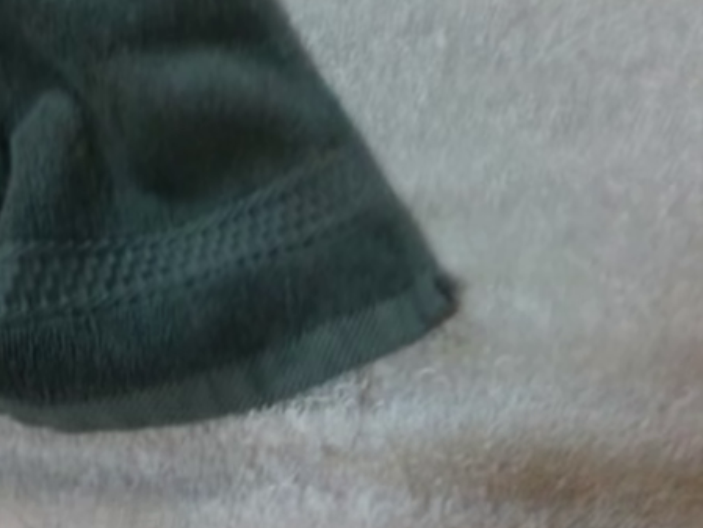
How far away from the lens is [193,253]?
33.9 centimetres

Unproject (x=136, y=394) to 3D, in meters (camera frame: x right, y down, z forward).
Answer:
(-0.075, 0.045, 0.335)

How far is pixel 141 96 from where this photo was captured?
35.7 cm

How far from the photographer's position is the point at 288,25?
1.194 ft

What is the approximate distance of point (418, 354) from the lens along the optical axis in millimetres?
325

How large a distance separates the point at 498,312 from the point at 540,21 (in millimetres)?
109

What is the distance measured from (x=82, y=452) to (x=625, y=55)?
237 mm

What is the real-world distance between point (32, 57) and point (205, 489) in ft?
0.559

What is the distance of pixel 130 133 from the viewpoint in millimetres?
356

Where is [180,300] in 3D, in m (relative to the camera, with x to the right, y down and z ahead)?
(-0.059, 0.013, 0.336)

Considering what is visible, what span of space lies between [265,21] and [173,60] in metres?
0.038

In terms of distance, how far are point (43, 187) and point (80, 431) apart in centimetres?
8.8

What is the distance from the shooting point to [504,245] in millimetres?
328

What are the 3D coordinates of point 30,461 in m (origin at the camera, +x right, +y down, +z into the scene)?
(-0.112, 0.069, 0.340)

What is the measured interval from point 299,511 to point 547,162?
147 mm

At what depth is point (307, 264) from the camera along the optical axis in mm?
335

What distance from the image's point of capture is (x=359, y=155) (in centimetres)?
34.2

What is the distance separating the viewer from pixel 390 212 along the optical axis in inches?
13.19
